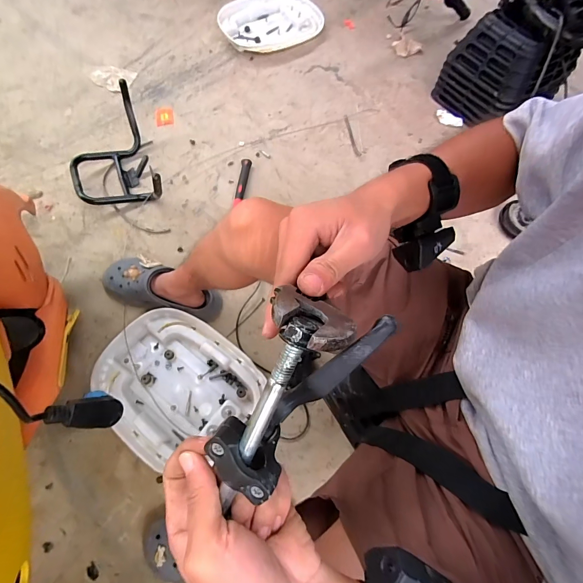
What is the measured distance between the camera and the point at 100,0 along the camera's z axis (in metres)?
1.198

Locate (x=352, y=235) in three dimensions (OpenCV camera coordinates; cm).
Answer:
(4.1, -3.8, 22.7)

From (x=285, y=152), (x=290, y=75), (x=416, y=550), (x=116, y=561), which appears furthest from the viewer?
(x=290, y=75)

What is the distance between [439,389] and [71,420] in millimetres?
374

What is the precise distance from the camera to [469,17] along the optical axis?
4.145ft

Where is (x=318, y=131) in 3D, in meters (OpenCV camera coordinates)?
(0.079, -0.478, 1.001)

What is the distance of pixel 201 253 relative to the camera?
526mm

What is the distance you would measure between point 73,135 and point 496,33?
3.872 ft

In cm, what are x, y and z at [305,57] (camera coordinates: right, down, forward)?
(4.3, -78.4, 112.3)

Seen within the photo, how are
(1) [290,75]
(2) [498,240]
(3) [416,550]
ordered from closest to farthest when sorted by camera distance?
(3) [416,550], (2) [498,240], (1) [290,75]

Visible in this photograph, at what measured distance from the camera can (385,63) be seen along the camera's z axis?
114.3 centimetres

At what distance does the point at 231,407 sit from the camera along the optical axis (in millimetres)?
651

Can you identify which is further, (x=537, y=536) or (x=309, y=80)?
(x=309, y=80)

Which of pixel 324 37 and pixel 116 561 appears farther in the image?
pixel 324 37

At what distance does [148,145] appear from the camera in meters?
0.938

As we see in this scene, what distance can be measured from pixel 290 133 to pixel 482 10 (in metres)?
0.947

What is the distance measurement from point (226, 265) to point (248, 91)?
0.842 m

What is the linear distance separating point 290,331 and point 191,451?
0.370 feet

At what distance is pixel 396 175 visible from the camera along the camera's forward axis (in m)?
0.280

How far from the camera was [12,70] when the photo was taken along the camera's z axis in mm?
1030

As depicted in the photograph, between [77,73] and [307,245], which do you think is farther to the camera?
[77,73]

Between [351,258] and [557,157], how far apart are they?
195 millimetres

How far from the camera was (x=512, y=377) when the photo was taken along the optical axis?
0.959ft
